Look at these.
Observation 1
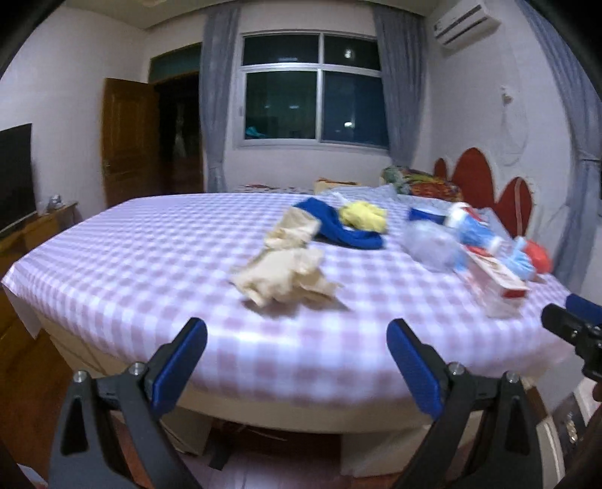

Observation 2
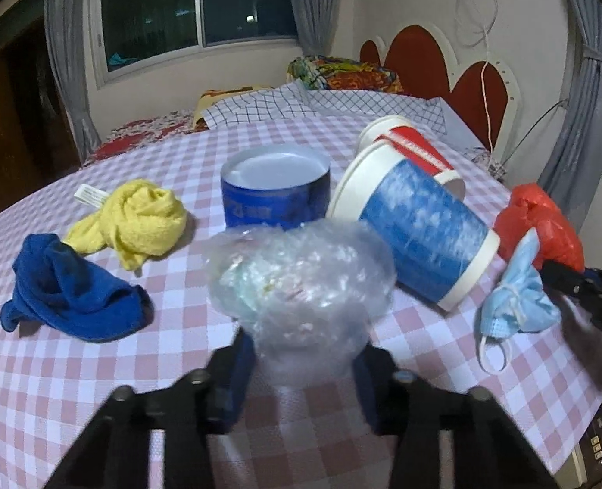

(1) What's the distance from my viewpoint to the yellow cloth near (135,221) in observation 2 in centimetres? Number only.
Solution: 15.3
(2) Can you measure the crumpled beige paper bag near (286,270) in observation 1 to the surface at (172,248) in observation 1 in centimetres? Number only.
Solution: 20.2
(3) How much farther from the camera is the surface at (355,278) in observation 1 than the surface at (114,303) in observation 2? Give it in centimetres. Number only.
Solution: 10.4
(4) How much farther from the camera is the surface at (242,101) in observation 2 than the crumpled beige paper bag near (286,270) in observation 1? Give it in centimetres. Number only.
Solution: 94.3
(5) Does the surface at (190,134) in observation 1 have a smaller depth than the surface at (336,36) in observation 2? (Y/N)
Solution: N
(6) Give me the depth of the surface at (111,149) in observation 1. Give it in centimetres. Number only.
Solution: 161.0
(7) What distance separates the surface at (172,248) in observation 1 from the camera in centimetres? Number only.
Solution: 28.7
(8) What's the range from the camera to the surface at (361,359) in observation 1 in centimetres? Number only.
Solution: 14.5
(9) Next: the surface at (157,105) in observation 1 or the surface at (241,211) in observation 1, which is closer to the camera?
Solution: surface at (241,211) in observation 1
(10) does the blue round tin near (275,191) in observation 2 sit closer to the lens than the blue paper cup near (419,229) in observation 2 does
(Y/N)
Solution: N
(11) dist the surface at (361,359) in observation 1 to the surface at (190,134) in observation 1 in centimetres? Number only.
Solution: 302.6
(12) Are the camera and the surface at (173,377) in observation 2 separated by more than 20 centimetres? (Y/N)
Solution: N
